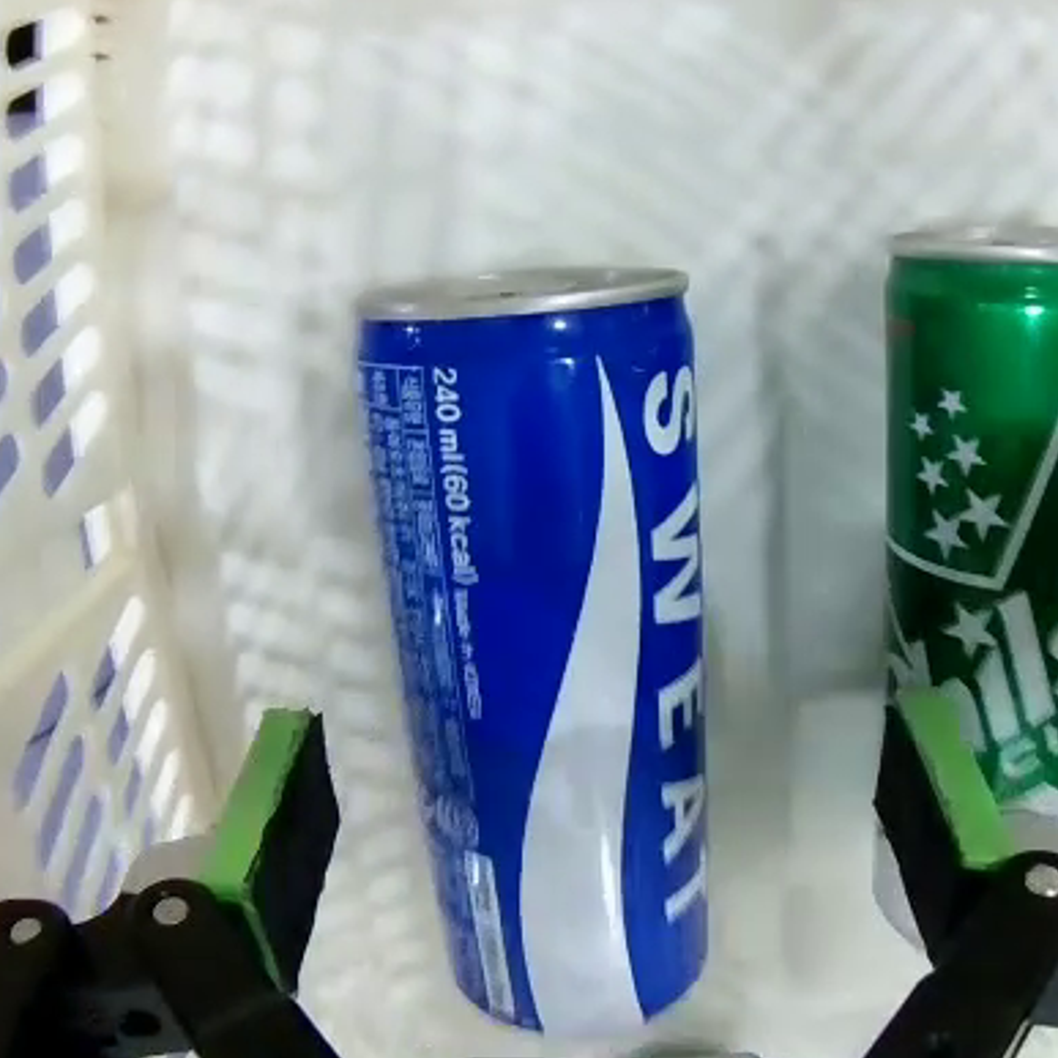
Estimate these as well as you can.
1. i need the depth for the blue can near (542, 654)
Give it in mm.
140
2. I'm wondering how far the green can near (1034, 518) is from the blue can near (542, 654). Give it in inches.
2.9
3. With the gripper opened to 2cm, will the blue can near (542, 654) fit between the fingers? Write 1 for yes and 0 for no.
0
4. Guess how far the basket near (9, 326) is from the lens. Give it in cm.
13.0
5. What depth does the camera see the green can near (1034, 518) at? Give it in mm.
137
